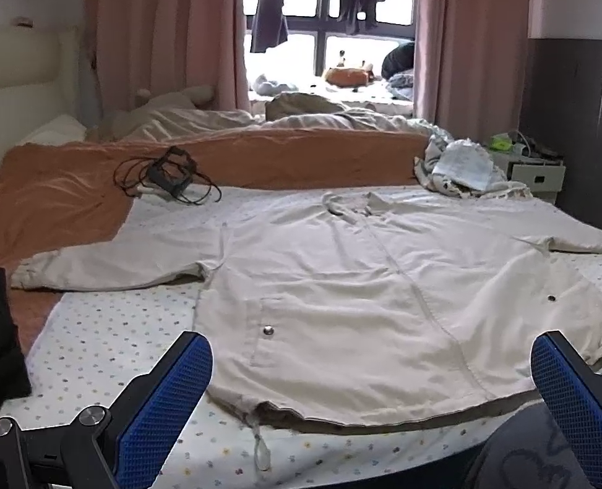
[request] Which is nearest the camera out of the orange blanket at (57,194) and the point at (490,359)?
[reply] point at (490,359)
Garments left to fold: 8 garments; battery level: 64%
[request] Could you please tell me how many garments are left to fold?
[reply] 8 garments
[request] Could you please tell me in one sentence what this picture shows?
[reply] A light beige jacket is laid out on a bed in a bedroom, with the blue-padded jaws of a gripper visible in the foreground.
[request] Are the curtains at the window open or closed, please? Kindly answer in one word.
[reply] Open
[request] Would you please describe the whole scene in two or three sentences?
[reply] A pale jacket is spread out on a bed with a white patterned sheet, and an orange-brown blanket and a bundle of black cable lie behind it. Pink curtains hang on either side of a bright window at the back, and a small bedside cabinet stands on the right. Two blue gripper pads reach in from the bottom of the view.
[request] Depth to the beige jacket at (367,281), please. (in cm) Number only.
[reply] 63.7
